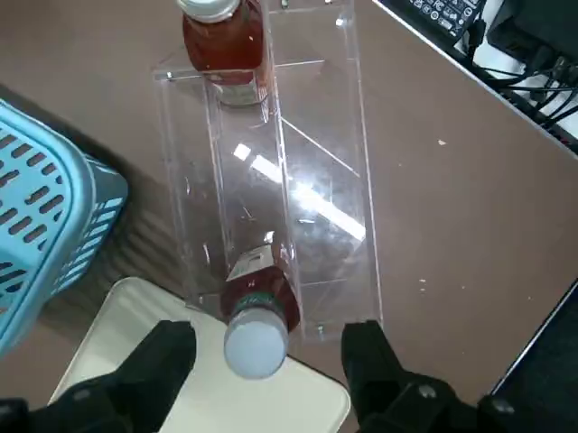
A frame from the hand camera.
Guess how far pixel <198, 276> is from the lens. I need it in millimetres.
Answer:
486 mm
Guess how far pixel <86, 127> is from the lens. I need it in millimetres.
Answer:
463 mm
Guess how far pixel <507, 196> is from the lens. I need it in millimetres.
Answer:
496 mm
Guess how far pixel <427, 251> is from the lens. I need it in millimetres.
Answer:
498 mm
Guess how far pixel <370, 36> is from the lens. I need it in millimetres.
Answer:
468 mm
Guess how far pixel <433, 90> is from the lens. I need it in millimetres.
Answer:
478 mm
